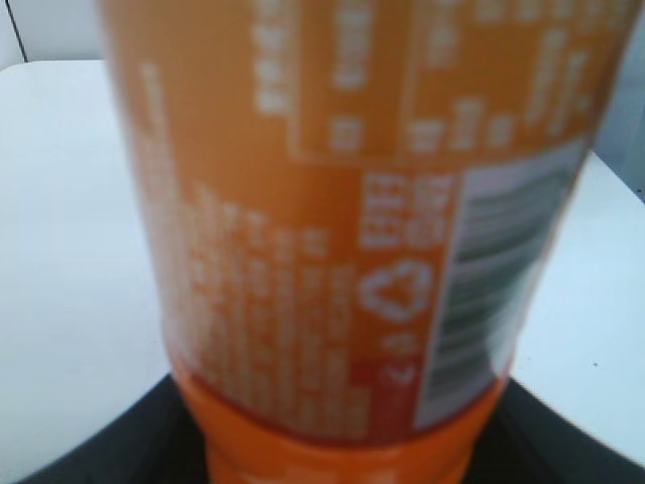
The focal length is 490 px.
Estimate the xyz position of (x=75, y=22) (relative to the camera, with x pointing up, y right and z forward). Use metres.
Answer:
(0.238, -0.290, 0.587)

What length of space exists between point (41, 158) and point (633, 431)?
1.356 feet

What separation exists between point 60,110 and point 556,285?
1.475 feet

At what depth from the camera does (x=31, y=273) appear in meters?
0.274

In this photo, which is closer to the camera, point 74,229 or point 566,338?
point 566,338

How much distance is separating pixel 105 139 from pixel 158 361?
10.23 inches

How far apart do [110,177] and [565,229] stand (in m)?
0.309

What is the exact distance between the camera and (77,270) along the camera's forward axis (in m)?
0.275

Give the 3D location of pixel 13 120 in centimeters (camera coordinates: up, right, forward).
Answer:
(9.5, -28.1, 45.4)

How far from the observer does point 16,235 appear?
0.304 meters

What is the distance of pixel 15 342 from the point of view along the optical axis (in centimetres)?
23.2

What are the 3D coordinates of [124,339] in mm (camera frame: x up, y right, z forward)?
(-53, -92, 233)

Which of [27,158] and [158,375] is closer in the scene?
[158,375]

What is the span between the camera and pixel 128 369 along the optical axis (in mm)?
218

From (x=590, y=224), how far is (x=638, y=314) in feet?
0.251

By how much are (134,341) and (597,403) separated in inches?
7.89

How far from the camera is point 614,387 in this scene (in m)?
0.206

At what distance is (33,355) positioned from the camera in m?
0.226

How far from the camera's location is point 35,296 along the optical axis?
25.8cm

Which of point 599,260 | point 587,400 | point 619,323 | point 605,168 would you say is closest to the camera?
point 587,400

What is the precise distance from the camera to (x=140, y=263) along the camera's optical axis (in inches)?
11.01

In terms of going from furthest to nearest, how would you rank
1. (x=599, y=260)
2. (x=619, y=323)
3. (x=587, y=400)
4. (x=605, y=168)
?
(x=605, y=168) > (x=599, y=260) > (x=619, y=323) > (x=587, y=400)

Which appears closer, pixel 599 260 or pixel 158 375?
pixel 158 375
